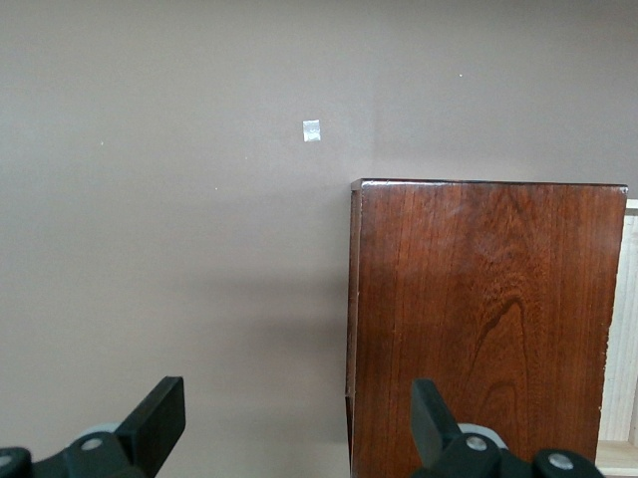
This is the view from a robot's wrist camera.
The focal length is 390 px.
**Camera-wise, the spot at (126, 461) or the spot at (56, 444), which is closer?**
the spot at (126, 461)

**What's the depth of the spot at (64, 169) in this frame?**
approx. 57.5 cm

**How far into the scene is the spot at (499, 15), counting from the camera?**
approx. 54.2 cm

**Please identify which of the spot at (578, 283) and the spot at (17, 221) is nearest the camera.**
the spot at (578, 283)

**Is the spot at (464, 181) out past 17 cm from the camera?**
yes

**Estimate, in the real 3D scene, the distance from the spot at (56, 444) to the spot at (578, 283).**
approx. 78.9 cm

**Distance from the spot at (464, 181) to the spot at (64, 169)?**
approx. 56.4 cm

